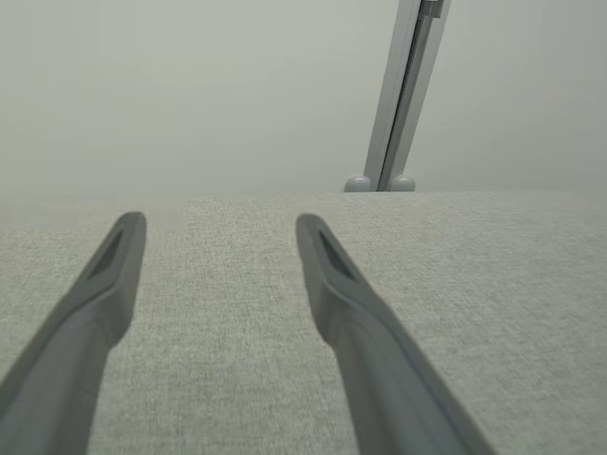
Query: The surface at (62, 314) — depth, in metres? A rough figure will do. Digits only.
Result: 0.07
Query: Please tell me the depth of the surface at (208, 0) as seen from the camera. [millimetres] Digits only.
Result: 446
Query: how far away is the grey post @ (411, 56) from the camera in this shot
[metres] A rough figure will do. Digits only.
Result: 0.56
